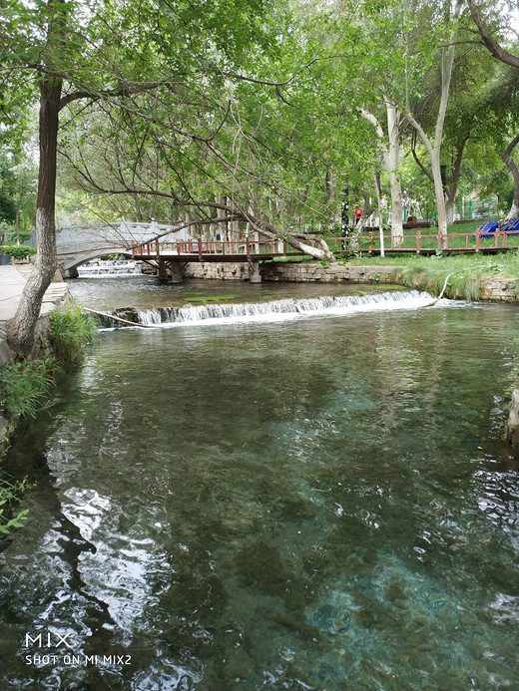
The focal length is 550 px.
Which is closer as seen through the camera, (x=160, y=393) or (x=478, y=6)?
(x=160, y=393)

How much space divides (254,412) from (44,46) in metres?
4.44

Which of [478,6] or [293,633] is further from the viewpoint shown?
[478,6]

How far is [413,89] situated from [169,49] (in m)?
19.9

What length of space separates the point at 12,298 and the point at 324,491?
26.2ft

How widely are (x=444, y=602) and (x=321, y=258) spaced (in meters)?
3.46

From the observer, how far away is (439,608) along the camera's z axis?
10.6 ft

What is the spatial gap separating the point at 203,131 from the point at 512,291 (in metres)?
13.9

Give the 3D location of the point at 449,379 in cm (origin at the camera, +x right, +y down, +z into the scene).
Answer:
(285, 51, 827)

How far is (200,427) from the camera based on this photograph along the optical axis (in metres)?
6.43

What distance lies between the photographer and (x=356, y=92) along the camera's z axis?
7590 millimetres

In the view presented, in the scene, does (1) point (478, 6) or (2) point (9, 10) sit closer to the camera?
(2) point (9, 10)

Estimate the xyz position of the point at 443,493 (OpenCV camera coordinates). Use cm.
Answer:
(154, 124, 461)

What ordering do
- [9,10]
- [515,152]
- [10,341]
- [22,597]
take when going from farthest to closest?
[515,152]
[10,341]
[9,10]
[22,597]

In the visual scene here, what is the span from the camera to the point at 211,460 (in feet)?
17.9

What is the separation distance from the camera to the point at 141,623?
3.14 metres

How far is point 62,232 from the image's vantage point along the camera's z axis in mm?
31531

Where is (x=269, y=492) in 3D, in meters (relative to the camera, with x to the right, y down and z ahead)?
(0.09, 1.26, 4.73)

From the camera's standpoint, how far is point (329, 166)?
21.5 feet

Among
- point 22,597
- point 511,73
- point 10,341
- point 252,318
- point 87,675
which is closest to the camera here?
point 87,675

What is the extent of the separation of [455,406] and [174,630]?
193 inches

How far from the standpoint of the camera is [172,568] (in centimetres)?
367

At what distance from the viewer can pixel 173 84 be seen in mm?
5746
